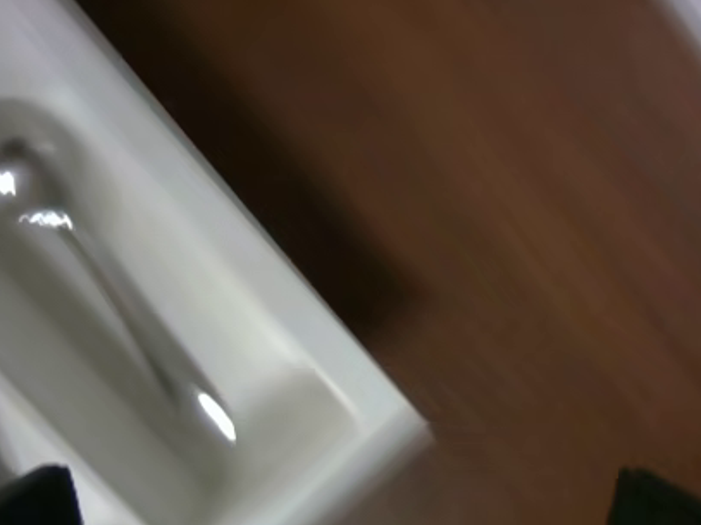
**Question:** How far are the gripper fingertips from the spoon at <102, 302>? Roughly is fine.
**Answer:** Approx. 21 cm

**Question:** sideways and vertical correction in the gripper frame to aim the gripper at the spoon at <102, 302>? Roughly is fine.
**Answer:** Left 11 cm, down 4 cm

